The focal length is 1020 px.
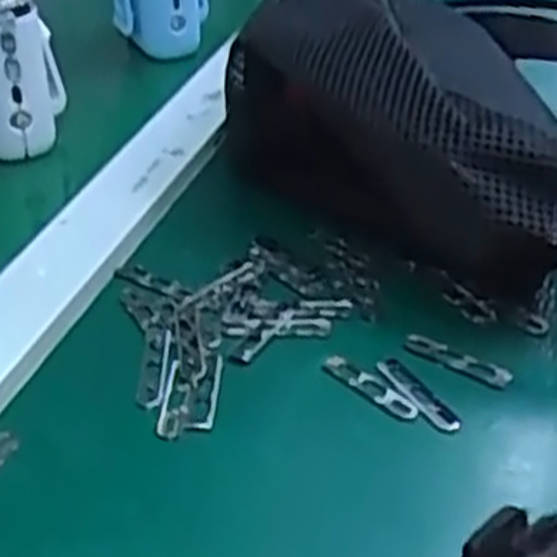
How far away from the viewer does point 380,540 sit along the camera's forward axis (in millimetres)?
321

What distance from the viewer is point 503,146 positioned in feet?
1.28

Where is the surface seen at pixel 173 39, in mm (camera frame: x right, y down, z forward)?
(-66, -150, 652)

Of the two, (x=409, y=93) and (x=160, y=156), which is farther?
(x=160, y=156)

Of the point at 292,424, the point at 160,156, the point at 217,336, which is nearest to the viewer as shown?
the point at 292,424

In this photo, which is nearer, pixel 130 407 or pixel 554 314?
pixel 130 407

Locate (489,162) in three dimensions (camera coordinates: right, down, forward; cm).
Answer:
(7.9, -4.3, 39.3)

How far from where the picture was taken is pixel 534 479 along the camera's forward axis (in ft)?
1.11

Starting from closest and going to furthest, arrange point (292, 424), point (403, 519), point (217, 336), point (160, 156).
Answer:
1. point (403, 519)
2. point (292, 424)
3. point (217, 336)
4. point (160, 156)

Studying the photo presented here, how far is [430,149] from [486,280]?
0.190 feet

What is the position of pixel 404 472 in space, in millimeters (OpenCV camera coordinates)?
(43, 65, 343)

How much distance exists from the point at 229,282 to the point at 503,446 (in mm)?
141

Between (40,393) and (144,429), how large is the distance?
4.6 cm

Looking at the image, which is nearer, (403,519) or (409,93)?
(403,519)

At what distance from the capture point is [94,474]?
1.139 ft

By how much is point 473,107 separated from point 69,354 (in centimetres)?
18.7

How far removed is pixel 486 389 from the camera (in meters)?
0.38

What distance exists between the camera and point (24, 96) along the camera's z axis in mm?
525

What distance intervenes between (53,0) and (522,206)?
2.804 ft

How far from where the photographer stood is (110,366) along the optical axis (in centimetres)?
39.4

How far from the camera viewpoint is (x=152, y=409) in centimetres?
37.2

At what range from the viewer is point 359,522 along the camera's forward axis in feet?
1.07

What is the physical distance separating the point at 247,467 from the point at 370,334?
86 millimetres
